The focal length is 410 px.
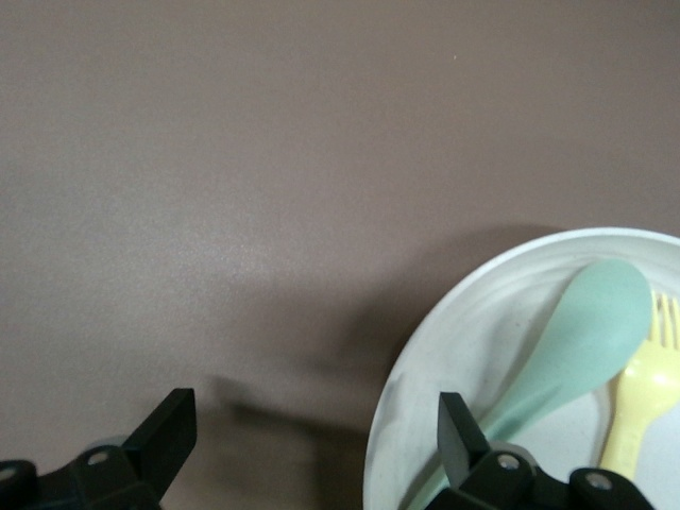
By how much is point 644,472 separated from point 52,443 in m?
0.252

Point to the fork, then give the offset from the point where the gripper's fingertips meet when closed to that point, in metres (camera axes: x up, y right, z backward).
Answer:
(643, 392), offset (0.006, 0.137, -0.008)

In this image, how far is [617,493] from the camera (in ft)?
0.301

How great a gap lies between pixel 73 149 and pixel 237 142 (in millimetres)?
72

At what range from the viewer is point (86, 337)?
173mm

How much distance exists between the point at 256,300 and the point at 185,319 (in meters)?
0.031

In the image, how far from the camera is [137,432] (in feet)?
0.387

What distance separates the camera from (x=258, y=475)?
172mm

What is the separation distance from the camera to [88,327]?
173 mm

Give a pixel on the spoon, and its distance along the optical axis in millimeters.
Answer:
(574,339), 164 millimeters

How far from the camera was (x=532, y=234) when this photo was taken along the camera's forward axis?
19.2 centimetres

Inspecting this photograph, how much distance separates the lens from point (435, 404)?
0.175 metres

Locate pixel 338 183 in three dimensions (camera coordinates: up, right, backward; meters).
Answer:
(0.035, -0.002, -0.187)

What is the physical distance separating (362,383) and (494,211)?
9.9 cm

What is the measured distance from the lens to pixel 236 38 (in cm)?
19.2

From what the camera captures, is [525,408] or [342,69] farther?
[342,69]

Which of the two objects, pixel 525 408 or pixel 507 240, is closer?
pixel 525 408

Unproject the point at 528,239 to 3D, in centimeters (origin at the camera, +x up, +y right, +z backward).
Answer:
(0.9, 8.6, -19.2)
